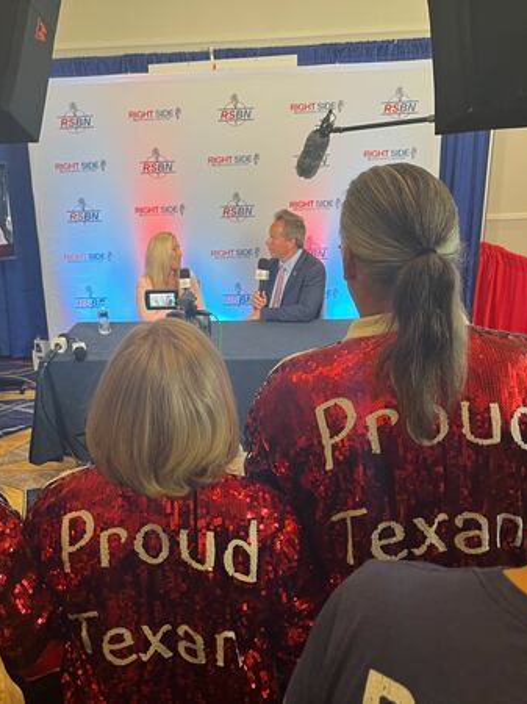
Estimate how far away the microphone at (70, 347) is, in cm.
340.3
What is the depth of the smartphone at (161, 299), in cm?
371.9
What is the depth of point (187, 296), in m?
3.709
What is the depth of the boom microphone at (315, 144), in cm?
389.6
